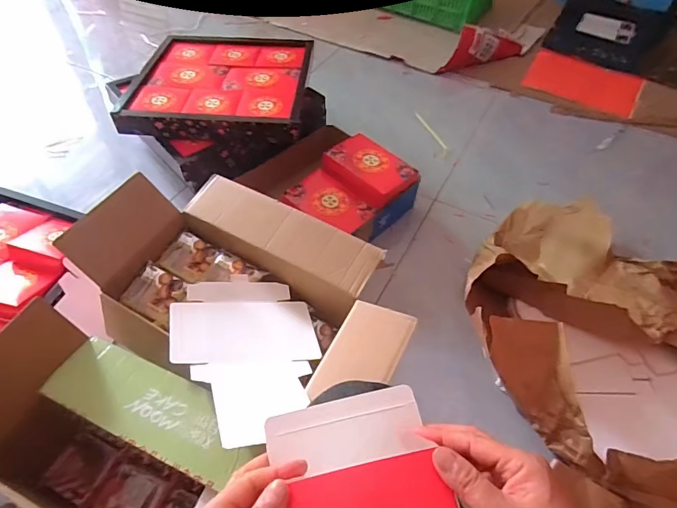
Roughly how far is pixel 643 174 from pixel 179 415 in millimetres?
1421

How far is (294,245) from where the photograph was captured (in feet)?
2.54

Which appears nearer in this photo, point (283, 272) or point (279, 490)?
point (279, 490)

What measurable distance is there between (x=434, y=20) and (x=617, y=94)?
2.471 feet

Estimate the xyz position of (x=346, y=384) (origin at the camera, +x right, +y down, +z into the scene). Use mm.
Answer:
(7, 120, 402)

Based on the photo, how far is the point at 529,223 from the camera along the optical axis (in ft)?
3.56

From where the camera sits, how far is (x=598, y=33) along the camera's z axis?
1.76 metres

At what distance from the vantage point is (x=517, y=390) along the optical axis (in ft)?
2.55

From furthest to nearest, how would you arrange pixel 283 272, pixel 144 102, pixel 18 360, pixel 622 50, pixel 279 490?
pixel 622 50
pixel 144 102
pixel 283 272
pixel 18 360
pixel 279 490

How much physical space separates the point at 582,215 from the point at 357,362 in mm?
798

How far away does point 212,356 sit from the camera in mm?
647

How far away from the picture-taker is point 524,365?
78.5cm

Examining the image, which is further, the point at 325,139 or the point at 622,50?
the point at 622,50

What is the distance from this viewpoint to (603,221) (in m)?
1.08

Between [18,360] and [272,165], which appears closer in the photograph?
[18,360]

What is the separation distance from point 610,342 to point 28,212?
128.0cm

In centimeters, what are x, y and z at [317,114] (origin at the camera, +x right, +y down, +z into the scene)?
(-6.1, -39.1, 121.8)

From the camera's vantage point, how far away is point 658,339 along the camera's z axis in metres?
0.83

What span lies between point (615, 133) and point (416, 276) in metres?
0.83

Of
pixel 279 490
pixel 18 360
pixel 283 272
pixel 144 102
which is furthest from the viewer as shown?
pixel 144 102

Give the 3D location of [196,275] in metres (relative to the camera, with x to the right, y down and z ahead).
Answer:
(-0.268, 0.040, 0.804)

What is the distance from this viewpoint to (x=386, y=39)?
1.73m

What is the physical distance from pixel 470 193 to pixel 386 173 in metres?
0.32
